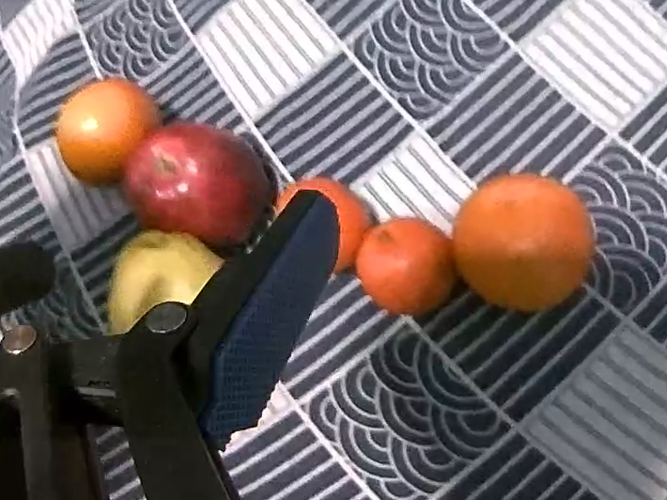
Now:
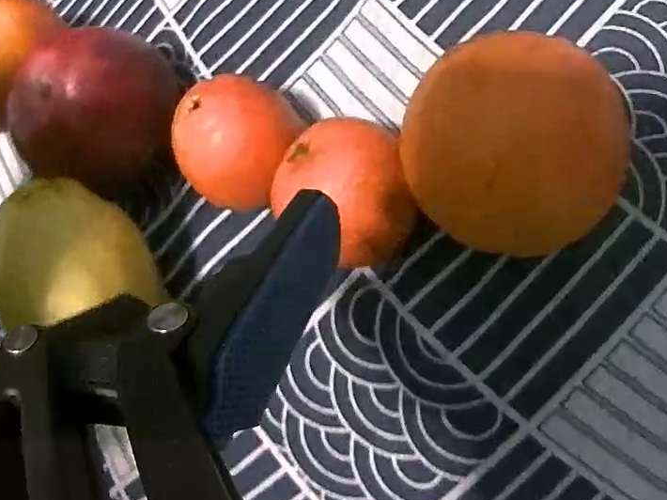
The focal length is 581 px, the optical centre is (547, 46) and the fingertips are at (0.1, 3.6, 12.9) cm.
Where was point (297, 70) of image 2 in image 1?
[359, 179]
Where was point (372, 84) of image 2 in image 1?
[417, 196]
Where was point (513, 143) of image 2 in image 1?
[522, 236]
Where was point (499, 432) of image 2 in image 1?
[497, 430]
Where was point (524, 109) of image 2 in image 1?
[529, 215]
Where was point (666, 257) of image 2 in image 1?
[612, 321]
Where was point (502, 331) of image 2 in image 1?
[502, 363]
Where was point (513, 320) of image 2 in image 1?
[510, 356]
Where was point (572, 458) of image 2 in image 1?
[546, 449]
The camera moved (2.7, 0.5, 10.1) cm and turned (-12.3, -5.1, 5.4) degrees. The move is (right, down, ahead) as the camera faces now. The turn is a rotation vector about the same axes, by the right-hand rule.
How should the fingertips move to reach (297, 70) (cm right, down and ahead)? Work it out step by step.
In image 1: (359, 179)
Lens distortion: noticeable, but triangulation still works here
With the camera's turn undone = (359, 179) rotated by (12.3, 5.1, -5.4) degrees = (426, 64)
Shift in x = 426 - 297 = 129 px
Pixels from centre = 426 - 547 = -121 px
Depth = (focal length * move right - pixels from centre * move ahead) / shift = (581 * 2.7 - (-121) * 10.1) / 129 = (1568.7 - (-1222.1)) / 129 = 2790.8 / 129 = 21.6 cm
Right of the camera ≈ -9.9 cm
Down from the camera ≈ 1.0 cm
From the fingertips = (right, down, depth) - fingertips = (-9.9, 1.0, 21.6) - (0.1, 3.6, 12.9) = (-10.0, -2.6, 8.7) cm
Between the fingers? no
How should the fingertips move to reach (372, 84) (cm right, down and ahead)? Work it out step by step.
In image 1: (417, 196)
Lens distortion: small
With the camera's turn undone = (417, 196) rotated by (12.3, 5.1, -5.4) degrees = (482, 75)
Shift in x = 482 - 372 = 110 px
Pixels from centre = 482 - 547 = -65 px
Depth = (focal length * move right - pixels from centre * move ahead) / shift = (581 * 2.7 - (-65) * 10.1) / 110 = (1568.7 - (-656.5)) / 110 = 2225.2 / 110 = 20.2 cm
Right of the camera ≈ -6.3 cm
Down from the camera ≈ 1.4 cm
From the fingertips = (right, down, depth) - fingertips = (-6.3, 1.4, 20.2) - (0.1, 3.6, 12.9) = (-6.4, -2.2, 7.3) cm
Between the fingers? no
